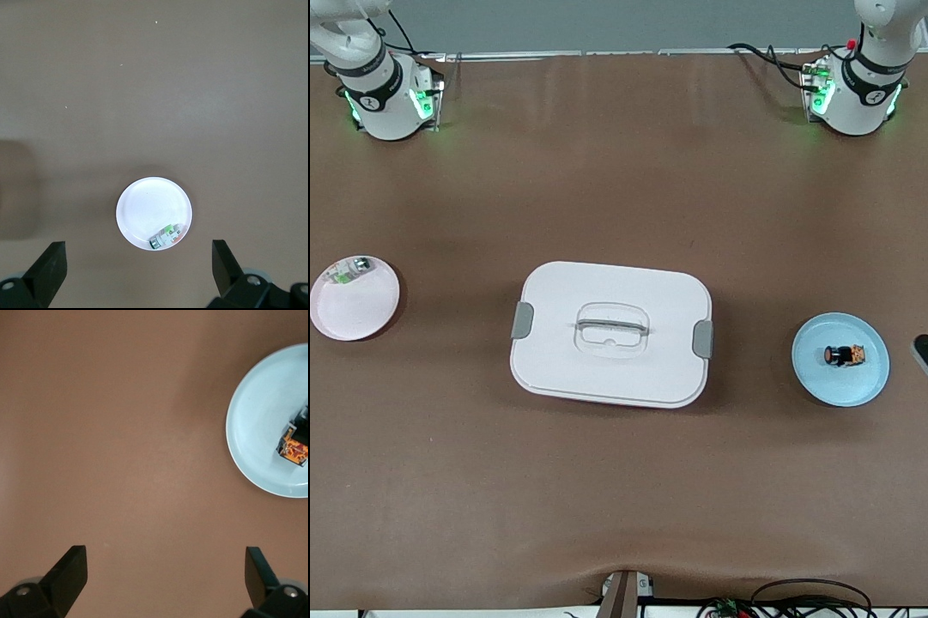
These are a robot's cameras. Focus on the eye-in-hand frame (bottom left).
Shift needed to aim at the tiny black cylindrical orange switch @ (x=304, y=434), excluding any forward motion?
The gripper is lined up with the tiny black cylindrical orange switch @ (x=304, y=434) once it moves 151 mm to the right and 79 mm up.

How far must I push the gripper forward so the fingertips line up with the tiny black cylindrical orange switch @ (x=304, y=434)?
For the fingertips to be even with the tiny black cylindrical orange switch @ (x=304, y=434), the arm must advance 155 mm.

